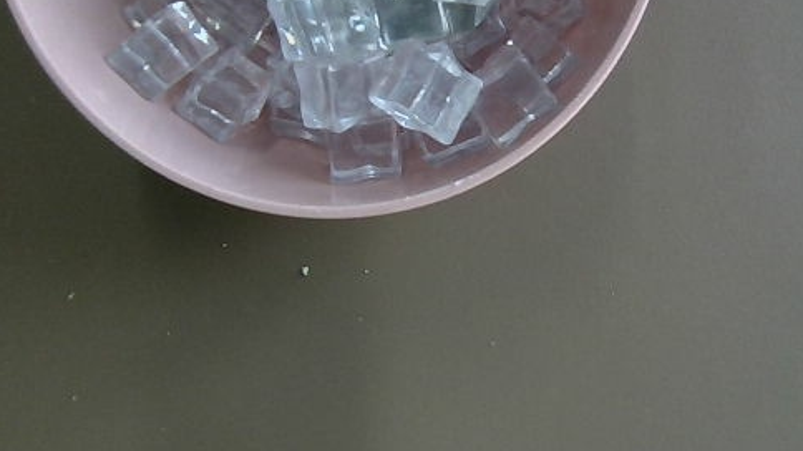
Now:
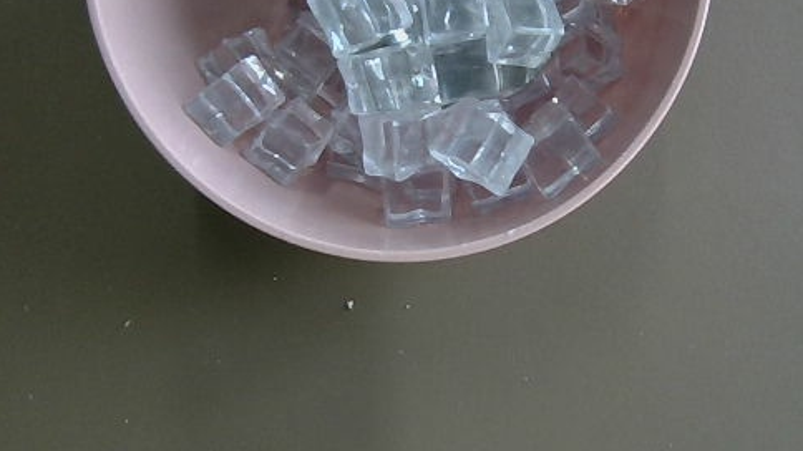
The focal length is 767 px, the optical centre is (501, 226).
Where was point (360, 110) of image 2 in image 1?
[295, 55]
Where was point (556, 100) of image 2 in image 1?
[511, 42]
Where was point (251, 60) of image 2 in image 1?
[179, 6]
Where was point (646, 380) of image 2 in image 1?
[619, 342]
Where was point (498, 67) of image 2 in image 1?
[444, 5]
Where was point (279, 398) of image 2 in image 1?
[234, 371]
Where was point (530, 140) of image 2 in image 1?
[478, 83]
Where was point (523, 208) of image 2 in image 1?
[477, 159]
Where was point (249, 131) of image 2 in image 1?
[180, 84]
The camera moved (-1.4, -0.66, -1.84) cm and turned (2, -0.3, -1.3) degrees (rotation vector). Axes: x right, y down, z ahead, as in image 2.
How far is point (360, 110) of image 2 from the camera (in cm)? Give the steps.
Same point in image 1: (295, 55)
Lens distortion: small
Corrected for the turn = (295, 55) rotated by (-2, 0.3, 1.3) degrees = (304, 79)
Shift in x = 304 − 360 = -56 px
Pixels from centre = 304 − 501 = -197 px
Depth = (focal length × move right − pixels from centre × move ahead) ÷ shift = (767 × (-1.4) − (-197) × (-1.84)) ÷ (-56) = (-1073.8 − 362.48) ÷ (-56) = -1436.28 ÷ (-56) = 25.6 cm
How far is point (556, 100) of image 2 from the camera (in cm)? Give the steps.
Same point in image 1: (511, 42)
Lens distortion: small
Corrected for the turn = (511, 42) rotated by (-2, 0.3, 1.3) degrees = (519, 70)
Shift in x = 519 − 556 = -37 px
Pixels from centre = 519 − 501 = 18 px
Depth = (focal length × move right − pixels from centre × move ahead) ÷ shift = (767 × (-1.4) − 18 × (-1.84)) ÷ (-37) = (-1073.8 − (-33.12)) ÷ (-37) = -1040.68 ÷ (-37) = 28.1 cm
